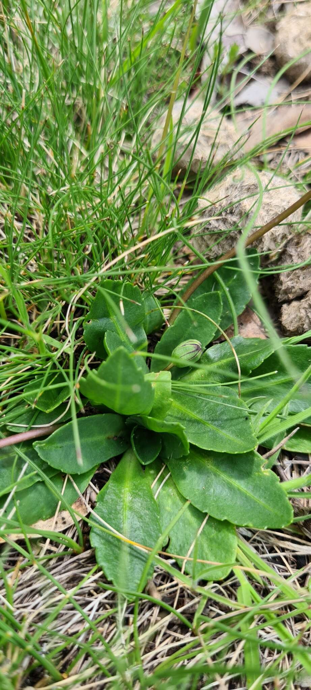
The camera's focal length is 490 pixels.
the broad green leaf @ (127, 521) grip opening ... 0.02 metres
